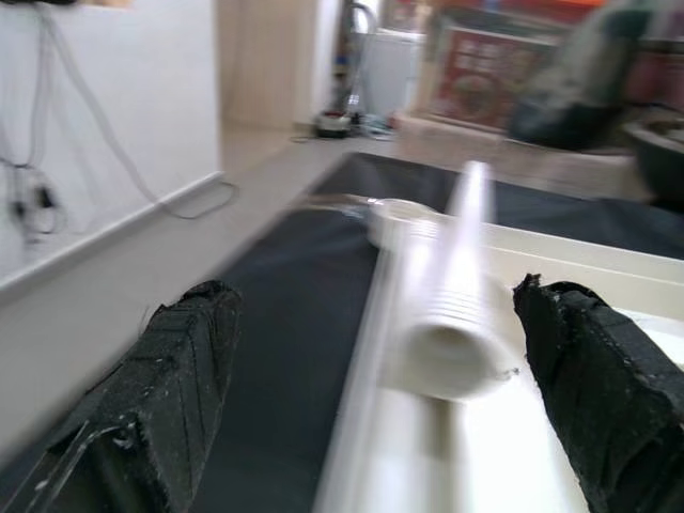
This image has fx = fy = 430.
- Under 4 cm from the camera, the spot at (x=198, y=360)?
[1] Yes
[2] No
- 2
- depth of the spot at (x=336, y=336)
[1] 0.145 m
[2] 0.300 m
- 2
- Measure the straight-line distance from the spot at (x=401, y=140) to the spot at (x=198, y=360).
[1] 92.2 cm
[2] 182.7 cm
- 1
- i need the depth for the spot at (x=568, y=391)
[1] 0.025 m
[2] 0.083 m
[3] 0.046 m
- 2
